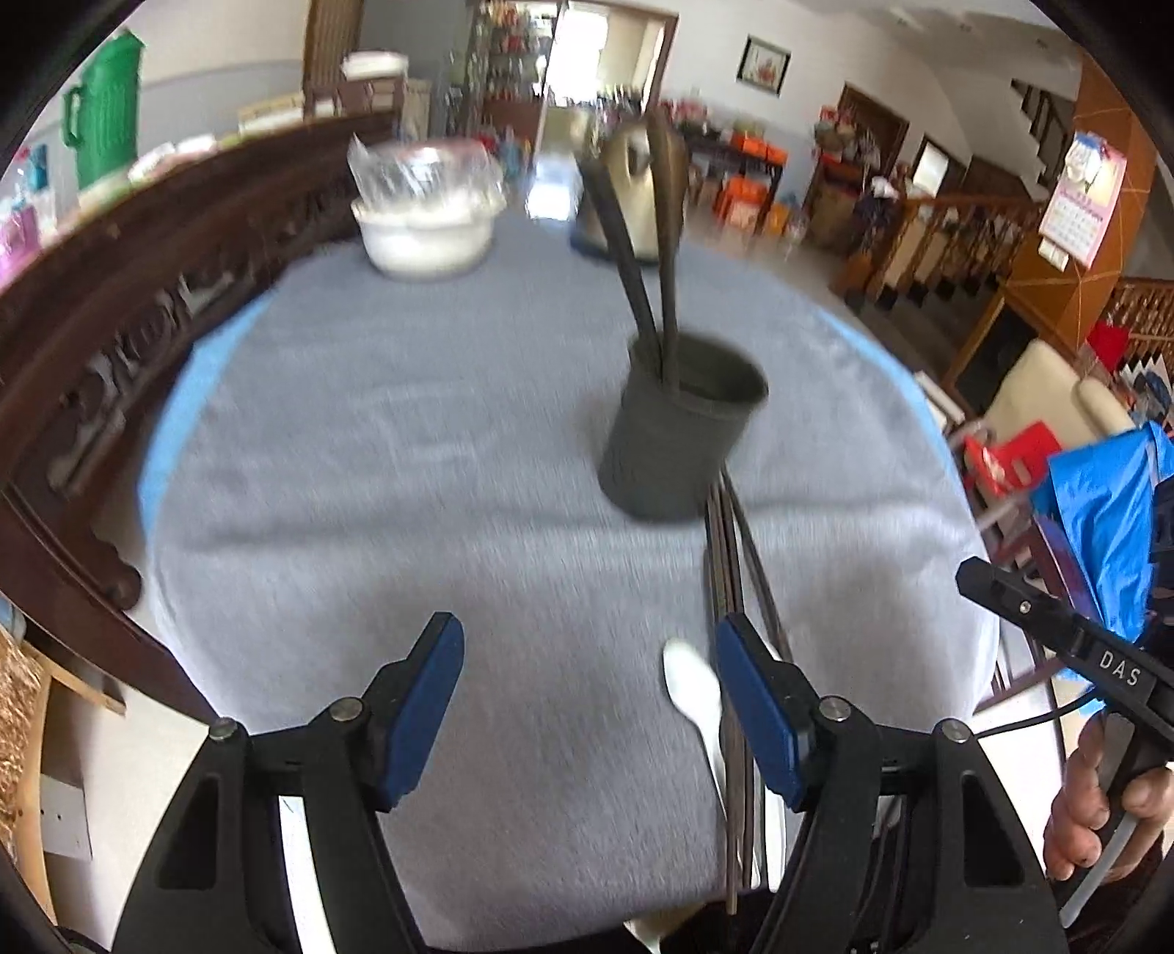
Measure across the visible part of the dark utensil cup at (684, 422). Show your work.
Real size ≈ 11.2 cm
Endpoints: (660, 522), (706, 337)
Size in pixels = √((706 − 660)² + (522 − 337)²) = 191 px
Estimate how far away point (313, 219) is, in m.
0.503
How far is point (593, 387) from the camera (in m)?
0.353
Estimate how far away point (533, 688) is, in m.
0.202
